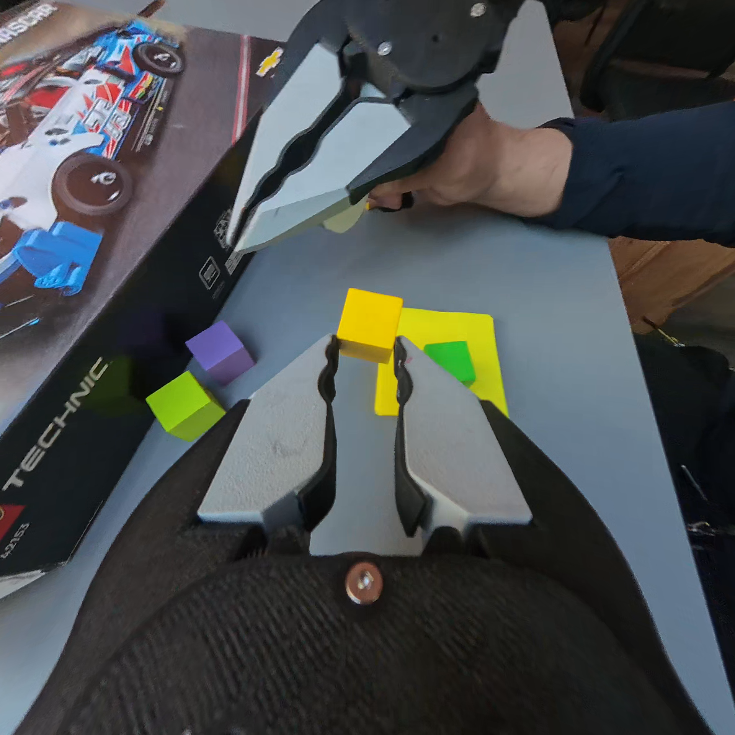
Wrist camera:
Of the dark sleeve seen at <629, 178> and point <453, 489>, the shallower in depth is point <453, 489>.
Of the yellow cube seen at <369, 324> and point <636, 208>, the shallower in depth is the yellow cube seen at <369, 324>.
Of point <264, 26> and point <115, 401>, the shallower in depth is point <115, 401>.
